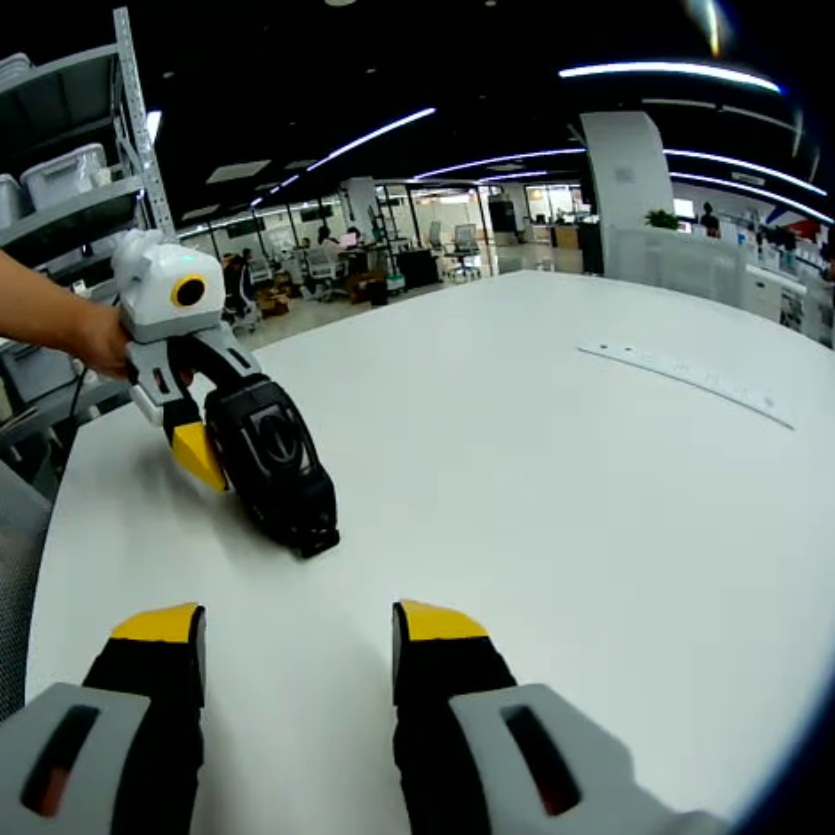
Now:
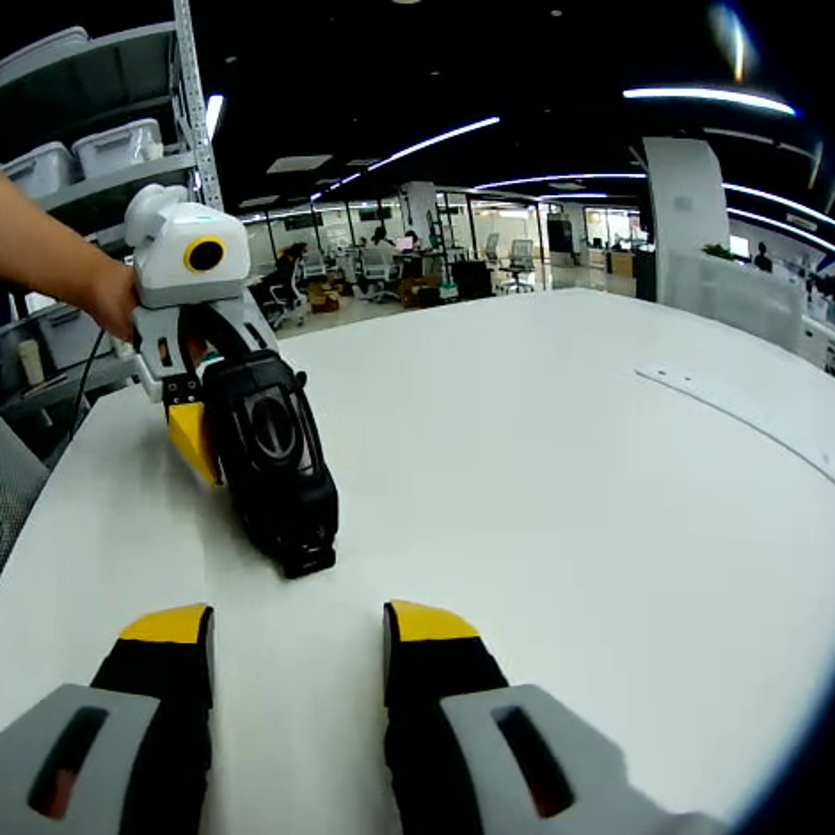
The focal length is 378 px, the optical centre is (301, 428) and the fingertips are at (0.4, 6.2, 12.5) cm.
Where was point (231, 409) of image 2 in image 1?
[240, 427]
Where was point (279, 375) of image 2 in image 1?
[275, 395]
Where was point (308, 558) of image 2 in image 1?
[317, 540]
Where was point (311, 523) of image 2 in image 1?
[316, 511]
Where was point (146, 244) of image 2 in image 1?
[133, 284]
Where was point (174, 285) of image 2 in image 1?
[164, 320]
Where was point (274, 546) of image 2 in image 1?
[288, 534]
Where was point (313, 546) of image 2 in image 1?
[320, 529]
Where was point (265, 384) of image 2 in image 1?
[265, 404]
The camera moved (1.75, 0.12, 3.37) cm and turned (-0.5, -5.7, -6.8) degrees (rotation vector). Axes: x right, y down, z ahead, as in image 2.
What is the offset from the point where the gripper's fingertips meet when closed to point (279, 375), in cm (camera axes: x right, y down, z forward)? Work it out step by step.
Same point in image 1: (275, 395)
Lens distortion: small
Without the rotation = (275, 395) rotated by (0.5, 5.7, 6.8) degrees = (317, 391)
Disparity in x = 317 - 279 = 38 px
Pixels from centre = 317 - 301 = 16 px
Depth = (focal length * move right - pixels from centre * move ahead) / disparity = (378 * 1.75 - 16 * 3.37) / 38 = (661.5 - 53.92) / 38 = 607.58 / 38 = 16.0 cm
Right of the camera = (x - centre x) * depth / focal length = (279 - 301) * 16.0 / 378 = -0.9 cm
Down from the camera = (y - centre y) * depth / focal length = (375 - 428) * 16.0 / 378 = -2.2 cm
From the fingertips = (right, down, depth) - fingertips = (-0.9, -2.2, 16.0) - (0.4, 6.2, 12.5) = (-1.3, -8.4, 3.5) cm
Between the fingers? no
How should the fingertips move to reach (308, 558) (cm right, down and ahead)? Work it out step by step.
Same point in image 1: (317, 540)
Lens distortion: small
Without the rotation = (317, 540) rotated by (0.5, 5.7, 6.8) degrees = (341, 541)
Disparity in x = 341 - 308 = 33 px
Pixels from centre = 341 - 301 = 40 px
Depth = (focal length * move right - pixels from centre * move ahead) / disparity = (378 * 1.75 - 40 * 3.37) / 33 = (661.5 - 134.8) / 33 = 526.7 / 33 = 16.0 cm
Right of the camera ≈ 0.3 cm
Down from the camera ≈ 5.7 cm
From the fingertips = (right, down, depth) - fingertips = (0.3, 5.7, 16.0) - (0.4, 6.2, 12.5) = (-0.1, -0.5, 3.5) cm
Between the fingers? no
